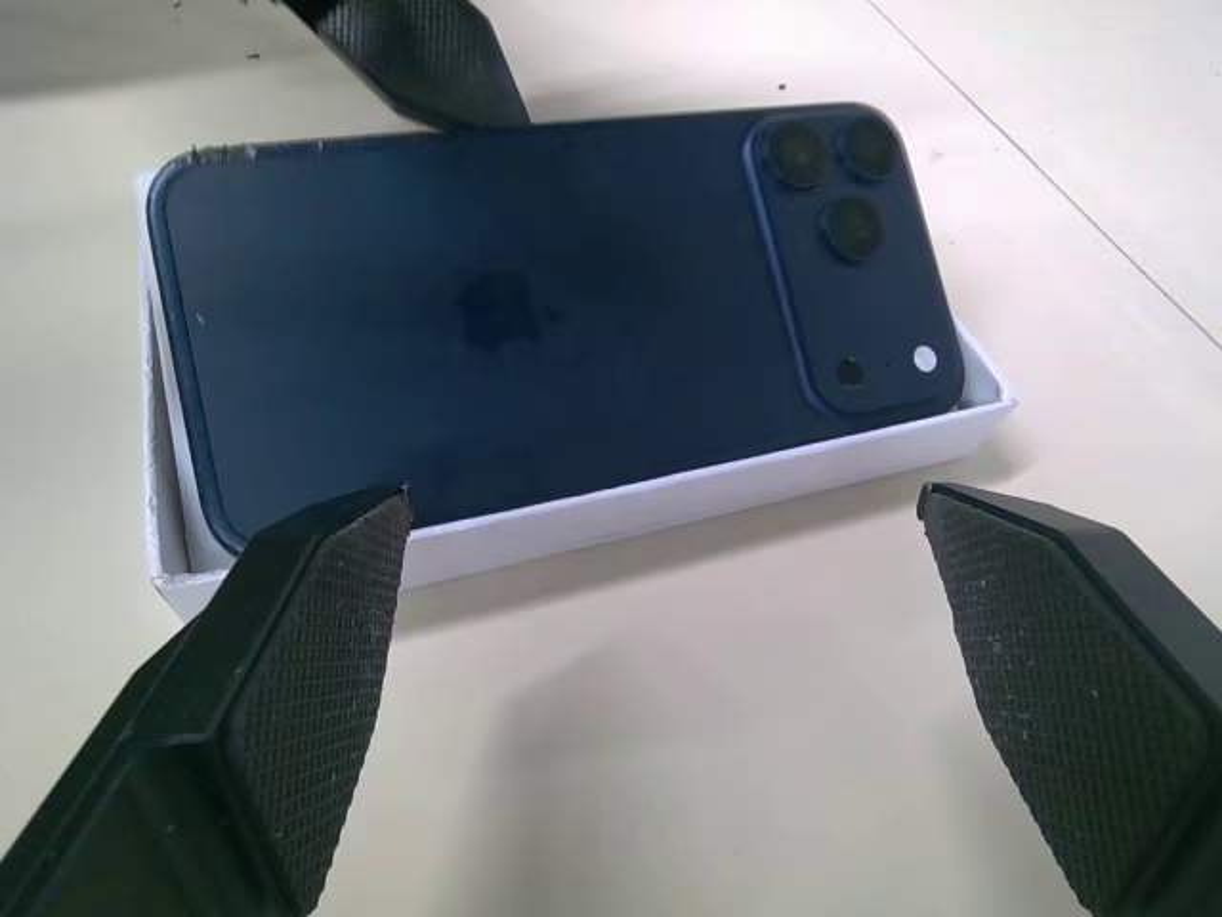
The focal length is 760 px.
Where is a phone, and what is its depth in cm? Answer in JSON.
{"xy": [499, 319], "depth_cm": 14.4}
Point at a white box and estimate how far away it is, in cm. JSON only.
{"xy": [833, 469], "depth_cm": 16.1}
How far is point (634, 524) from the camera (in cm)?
14.9
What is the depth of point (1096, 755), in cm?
6.7
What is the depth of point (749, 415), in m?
0.148
